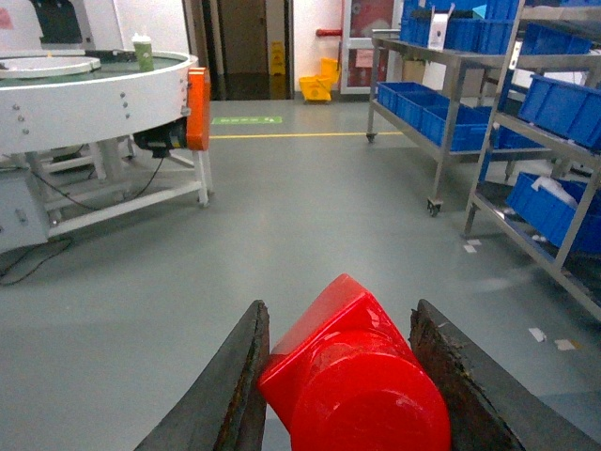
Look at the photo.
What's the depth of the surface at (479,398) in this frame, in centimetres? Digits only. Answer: 6.9
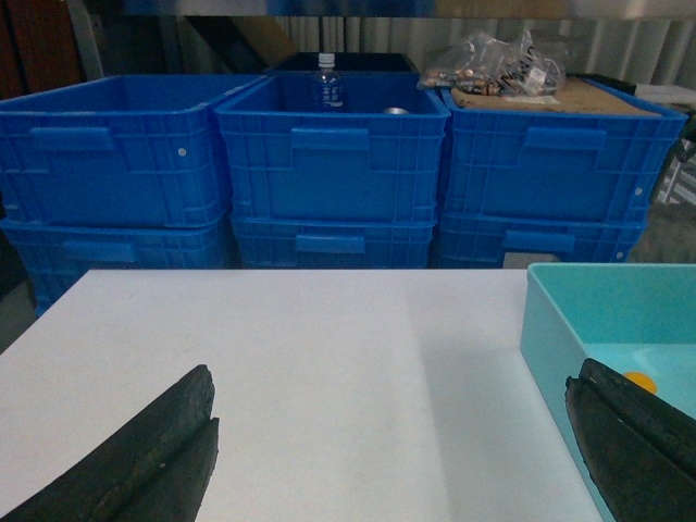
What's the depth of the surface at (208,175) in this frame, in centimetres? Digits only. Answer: 60.7
